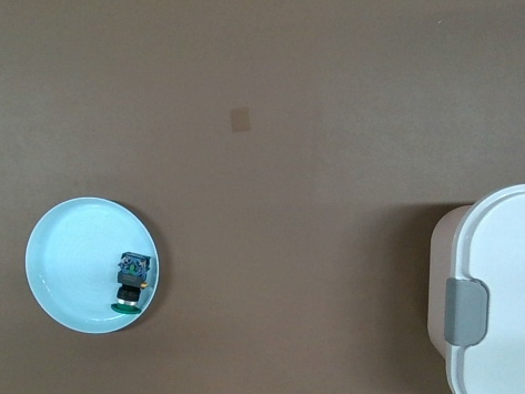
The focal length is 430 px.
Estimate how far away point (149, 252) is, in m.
0.577
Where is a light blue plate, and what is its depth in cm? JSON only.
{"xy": [79, 242], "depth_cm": 58.7}
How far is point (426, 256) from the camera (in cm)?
54.9
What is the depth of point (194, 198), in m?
0.567
